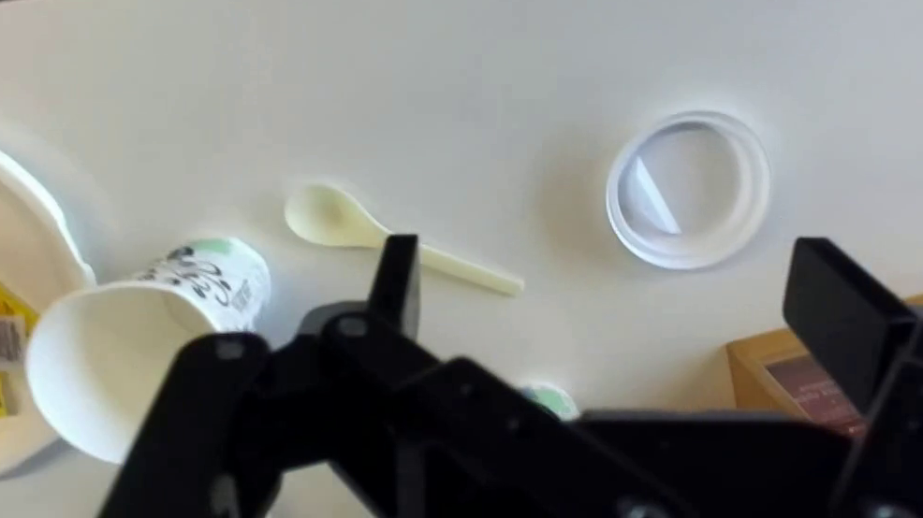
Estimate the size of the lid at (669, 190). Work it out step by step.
Actual span ≈ 9.6 cm
Endpoints: (607, 190), (769, 190)
Apparent span = 769 - 607 = 162 px
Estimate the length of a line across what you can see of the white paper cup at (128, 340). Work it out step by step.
Actual span ≈ 12.3 cm
Endpoints: (47, 422), (231, 238)
Apparent span = √((231 - 47)² + (422 - 238)²) = 260 px
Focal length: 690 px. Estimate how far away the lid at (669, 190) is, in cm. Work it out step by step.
Distance = focal length · actual span / apparent span = 690 · 9.6 / 162 = 40.9 cm
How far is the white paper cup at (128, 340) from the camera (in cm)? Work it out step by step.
Distance = focal length · actual span / apparent span = 690 · 12.3 / 260 = 32.6 cm
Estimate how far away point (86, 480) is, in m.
0.432
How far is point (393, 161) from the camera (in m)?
0.394
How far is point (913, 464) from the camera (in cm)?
7.6
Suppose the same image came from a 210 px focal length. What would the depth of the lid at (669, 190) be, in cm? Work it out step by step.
Distance = focal length · actual span / apparent span = 210 · 9.6 / 162 = 12.4 cm
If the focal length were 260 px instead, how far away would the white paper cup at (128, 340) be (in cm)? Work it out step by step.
Distance = focal length · actual span / apparent span = 260 · 12.3 / 260 = 12.3 cm
